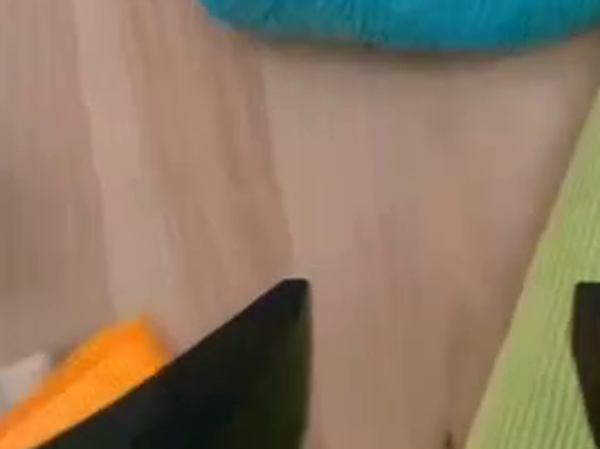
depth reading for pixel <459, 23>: 0.165 m
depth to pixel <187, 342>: 0.188 m
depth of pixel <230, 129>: 0.190 m
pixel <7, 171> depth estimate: 0.201 m
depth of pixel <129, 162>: 0.194 m
